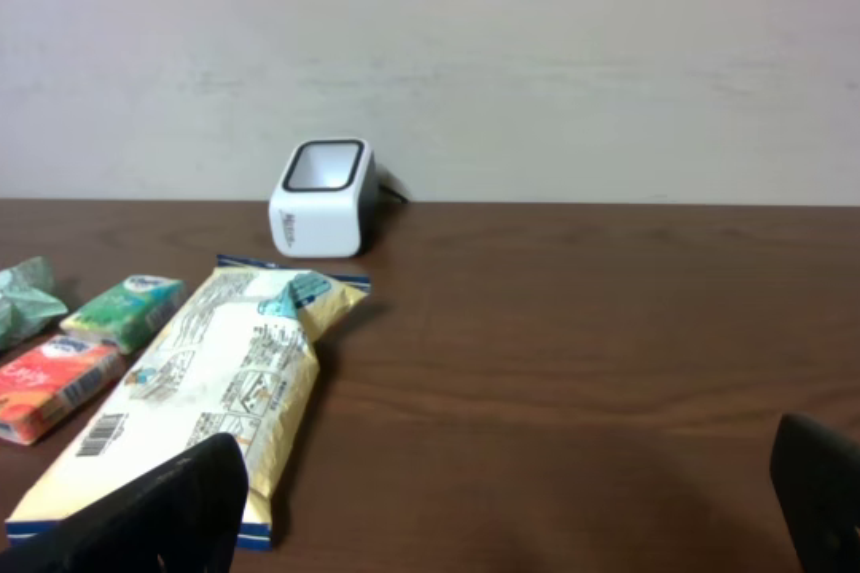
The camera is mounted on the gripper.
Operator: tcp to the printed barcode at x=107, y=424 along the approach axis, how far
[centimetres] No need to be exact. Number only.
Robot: 15
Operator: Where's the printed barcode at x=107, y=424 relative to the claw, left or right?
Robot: left
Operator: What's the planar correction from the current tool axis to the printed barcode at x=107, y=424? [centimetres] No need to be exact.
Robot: 22 to the left, then 12 down
